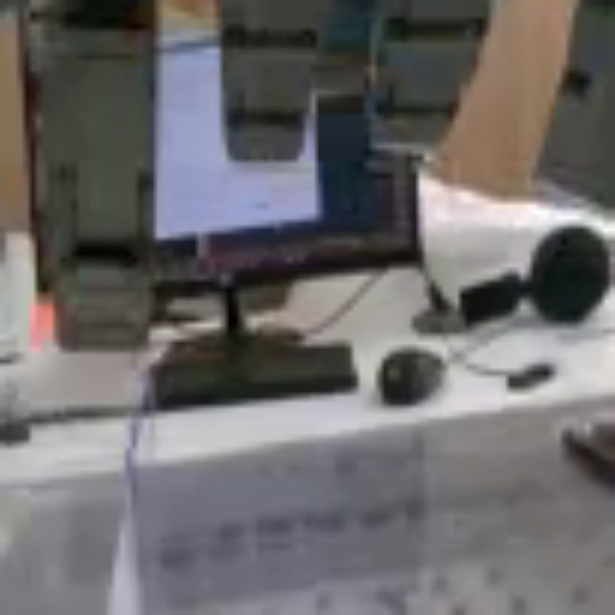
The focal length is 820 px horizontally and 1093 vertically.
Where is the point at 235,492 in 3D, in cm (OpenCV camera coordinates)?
(-4.2, 8.1, 46.8)

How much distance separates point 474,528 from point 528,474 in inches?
2.73

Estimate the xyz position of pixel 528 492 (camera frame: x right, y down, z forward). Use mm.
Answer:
(113, 73, 429)

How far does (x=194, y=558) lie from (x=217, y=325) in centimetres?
92.1

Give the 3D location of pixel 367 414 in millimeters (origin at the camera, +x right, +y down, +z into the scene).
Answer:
(60, 85, 853)

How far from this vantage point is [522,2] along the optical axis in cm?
268.1

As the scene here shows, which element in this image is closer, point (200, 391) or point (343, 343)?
point (200, 391)

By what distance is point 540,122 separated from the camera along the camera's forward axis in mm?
2712

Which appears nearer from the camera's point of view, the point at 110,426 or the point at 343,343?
the point at 110,426

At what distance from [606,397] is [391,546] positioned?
51.8 centimetres

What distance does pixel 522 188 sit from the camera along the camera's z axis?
270.9 cm

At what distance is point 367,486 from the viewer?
0.46 meters

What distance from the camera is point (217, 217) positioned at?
1.14 m

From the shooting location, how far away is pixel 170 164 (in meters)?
1.14

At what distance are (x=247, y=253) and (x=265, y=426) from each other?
328mm

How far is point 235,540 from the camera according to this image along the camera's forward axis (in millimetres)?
402

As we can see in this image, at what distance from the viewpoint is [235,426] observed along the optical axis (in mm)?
855

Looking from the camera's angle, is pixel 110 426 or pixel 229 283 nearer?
pixel 110 426

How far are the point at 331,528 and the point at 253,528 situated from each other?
0.133 feet

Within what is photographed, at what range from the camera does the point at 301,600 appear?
0.34 meters

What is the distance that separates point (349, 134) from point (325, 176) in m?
0.05
